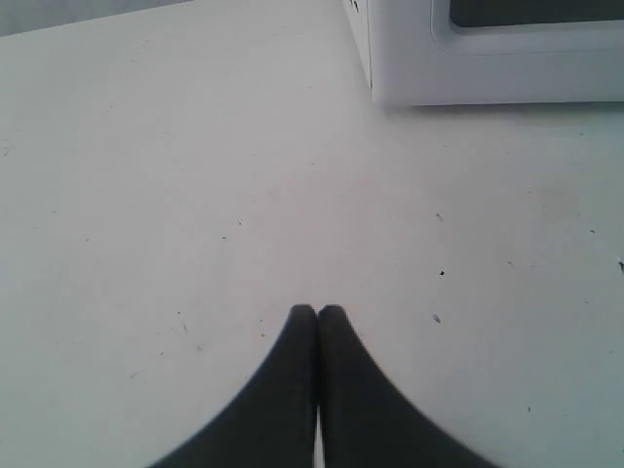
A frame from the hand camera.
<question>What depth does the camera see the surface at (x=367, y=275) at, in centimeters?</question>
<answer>Around 30.2 cm.</answer>
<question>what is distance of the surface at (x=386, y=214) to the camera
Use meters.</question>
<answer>That's 0.343 m.</answer>
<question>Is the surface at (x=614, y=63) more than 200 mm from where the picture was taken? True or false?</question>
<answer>True</answer>
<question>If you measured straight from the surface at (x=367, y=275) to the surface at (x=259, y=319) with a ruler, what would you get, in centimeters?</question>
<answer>Approximately 7.2 cm.</answer>
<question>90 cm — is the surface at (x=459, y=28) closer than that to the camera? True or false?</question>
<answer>True</answer>
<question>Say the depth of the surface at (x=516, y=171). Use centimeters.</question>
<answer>Depth: 36.1 cm.</answer>
